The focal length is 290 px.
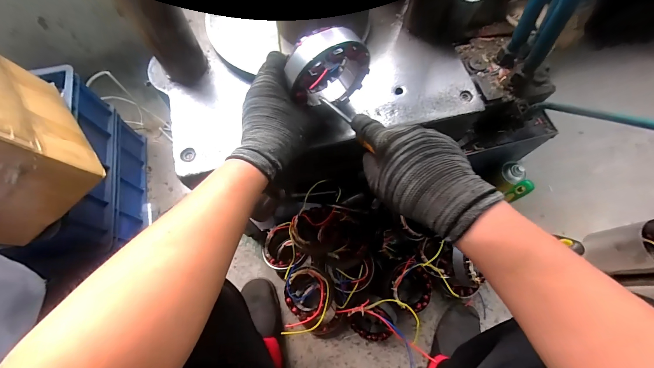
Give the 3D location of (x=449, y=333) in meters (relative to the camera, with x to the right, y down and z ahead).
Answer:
(0.285, 0.348, 0.665)

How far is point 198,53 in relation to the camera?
426mm

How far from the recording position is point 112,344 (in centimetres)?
18.6

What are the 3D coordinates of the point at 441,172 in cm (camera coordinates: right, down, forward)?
(10.7, -1.1, 26.8)

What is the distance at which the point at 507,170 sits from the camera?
2.296ft

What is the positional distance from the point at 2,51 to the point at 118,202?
756 millimetres

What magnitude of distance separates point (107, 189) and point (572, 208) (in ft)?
4.18

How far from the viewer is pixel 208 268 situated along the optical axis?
0.825 ft

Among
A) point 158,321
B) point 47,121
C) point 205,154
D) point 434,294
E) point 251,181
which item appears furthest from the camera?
point 434,294

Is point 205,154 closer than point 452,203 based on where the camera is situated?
No

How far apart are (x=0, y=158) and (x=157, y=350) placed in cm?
41.4

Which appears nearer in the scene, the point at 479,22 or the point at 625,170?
the point at 479,22

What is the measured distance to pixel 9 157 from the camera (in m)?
0.40

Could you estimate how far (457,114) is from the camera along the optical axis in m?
0.43

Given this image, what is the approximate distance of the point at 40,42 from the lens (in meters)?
0.90

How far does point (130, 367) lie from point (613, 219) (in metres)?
1.22

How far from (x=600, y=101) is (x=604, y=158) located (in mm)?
518

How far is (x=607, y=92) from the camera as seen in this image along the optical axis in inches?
47.14

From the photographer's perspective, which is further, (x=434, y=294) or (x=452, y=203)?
(x=434, y=294)

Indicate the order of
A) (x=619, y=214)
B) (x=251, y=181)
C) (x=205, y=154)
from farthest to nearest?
(x=619, y=214), (x=205, y=154), (x=251, y=181)

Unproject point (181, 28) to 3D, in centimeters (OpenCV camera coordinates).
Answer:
(-19.6, -21.0, 38.5)

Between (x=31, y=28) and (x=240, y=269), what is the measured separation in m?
0.96

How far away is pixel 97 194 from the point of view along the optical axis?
2.142 feet
